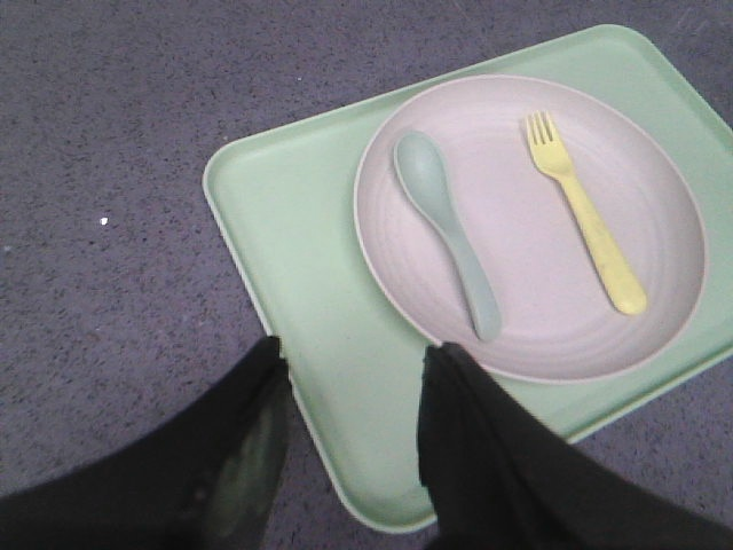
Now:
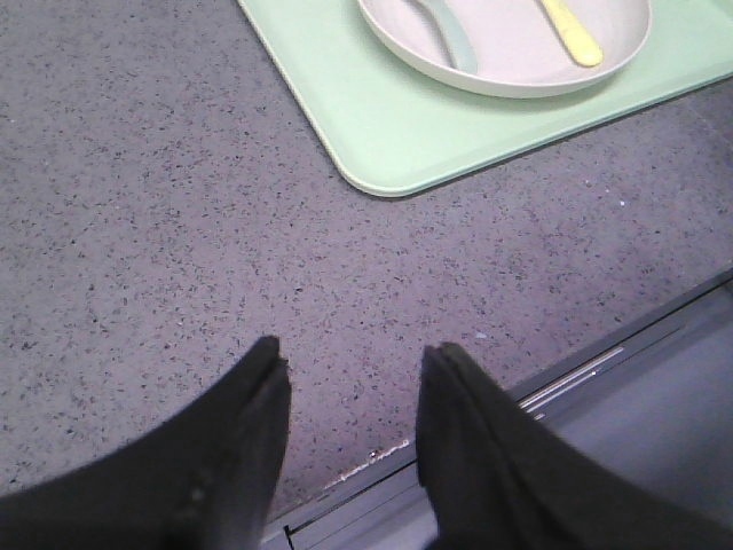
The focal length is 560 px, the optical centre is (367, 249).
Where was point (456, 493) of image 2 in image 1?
on the gripper
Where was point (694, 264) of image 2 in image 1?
out of view
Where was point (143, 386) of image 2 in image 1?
out of view
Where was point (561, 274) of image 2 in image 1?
out of view
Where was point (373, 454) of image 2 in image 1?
out of view
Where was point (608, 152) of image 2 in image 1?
[650, 446]
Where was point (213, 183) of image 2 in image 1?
hidden
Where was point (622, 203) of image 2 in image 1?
hidden
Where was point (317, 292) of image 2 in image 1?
out of view
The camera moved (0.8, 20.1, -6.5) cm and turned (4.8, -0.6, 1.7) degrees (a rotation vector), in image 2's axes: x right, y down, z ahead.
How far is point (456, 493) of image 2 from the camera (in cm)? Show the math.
In image 1: it moves with the camera, so can't triangulate
Depth ~ 9.6 cm
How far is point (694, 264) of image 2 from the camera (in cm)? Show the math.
In image 1: out of view, so can't triangulate
Depth ~ 33.8 cm
